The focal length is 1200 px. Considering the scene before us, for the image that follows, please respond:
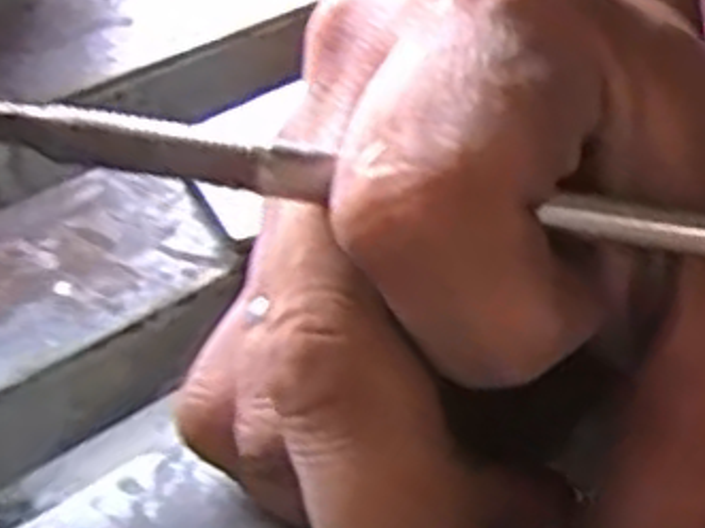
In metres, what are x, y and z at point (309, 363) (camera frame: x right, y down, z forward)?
(-0.005, 0.013, 0.160)

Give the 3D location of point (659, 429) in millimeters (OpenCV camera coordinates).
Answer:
(48, 26, 184)

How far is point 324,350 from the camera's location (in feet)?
0.522

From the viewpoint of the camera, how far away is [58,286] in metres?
0.248

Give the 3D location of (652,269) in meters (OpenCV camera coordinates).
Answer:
(0.049, 0.001, 0.192)

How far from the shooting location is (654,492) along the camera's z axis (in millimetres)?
180

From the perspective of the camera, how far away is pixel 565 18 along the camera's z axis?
172 millimetres

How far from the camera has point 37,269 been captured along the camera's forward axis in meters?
0.253

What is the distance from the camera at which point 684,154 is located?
0.615ft

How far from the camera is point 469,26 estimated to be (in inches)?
6.47

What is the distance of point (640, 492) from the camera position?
0.181 meters

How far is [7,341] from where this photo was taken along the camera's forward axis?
0.236 meters

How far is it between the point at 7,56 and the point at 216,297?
0.332 ft
